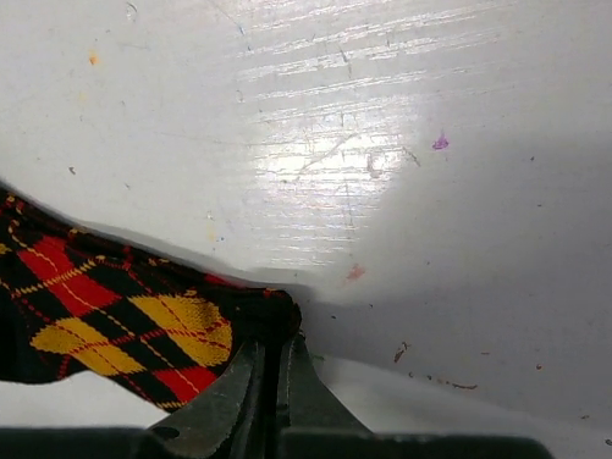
Query: Relative to my fingertips, how far to the side is the argyle sock?
Result: left by 8.6 cm
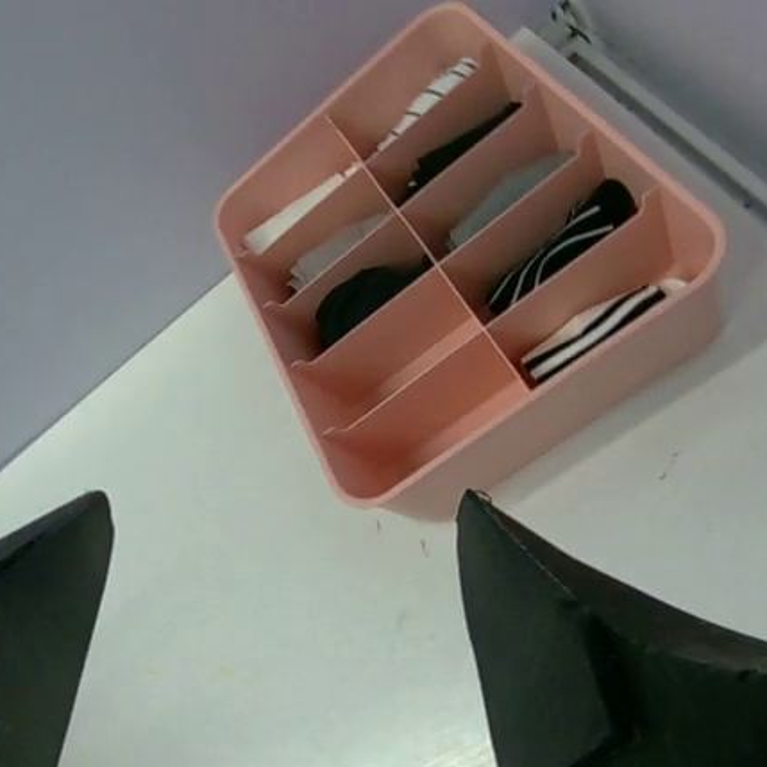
Query: Relative to my fingertips, how far to the side is the sock at pixel (x=606, y=206)?
Result: right by 18.0 cm
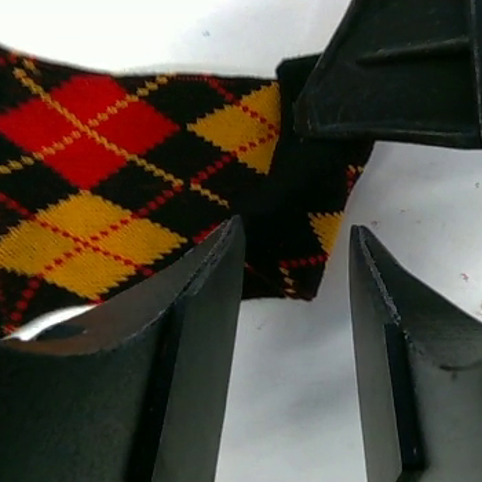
Query: Relative to my fingertips, how far to the side is the argyle sock?
Result: left by 8.4 cm
